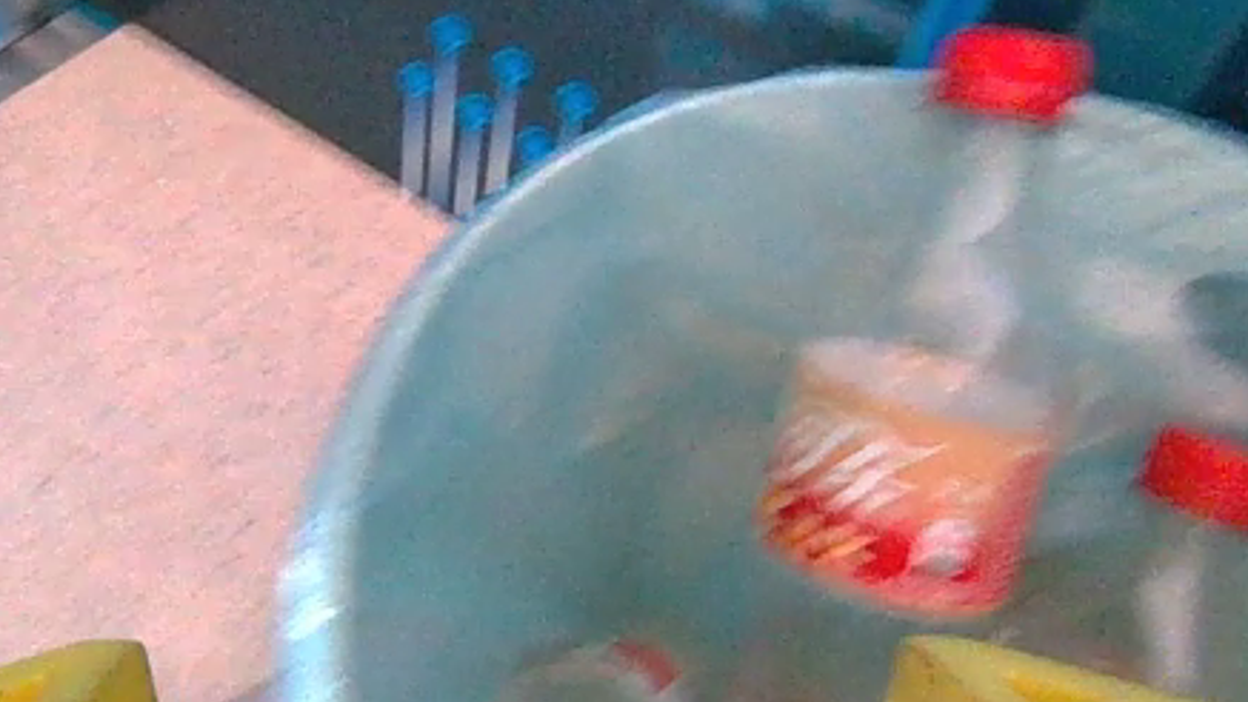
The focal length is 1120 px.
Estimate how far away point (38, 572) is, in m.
0.48
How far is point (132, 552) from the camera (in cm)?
49.2
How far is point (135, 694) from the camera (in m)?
0.09
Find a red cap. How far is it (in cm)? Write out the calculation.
Pixel: (998, 69)
Edges: (937, 60), (1087, 85)
Size in the image = sqrt((1087 - 937)**2 + (85 - 60)**2) = 152 px
Physical size ~ 3.1 cm
Distance = focal length * physical size / size in the image = 1120 * 3.1 / 152 = 22.8 cm
